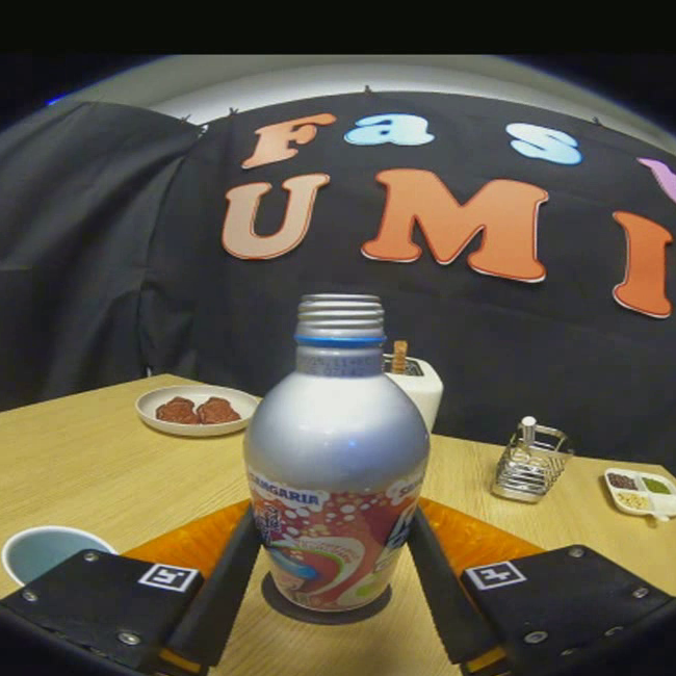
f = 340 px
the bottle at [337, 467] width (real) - 6.1 cm
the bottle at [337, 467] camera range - 9.5 cm
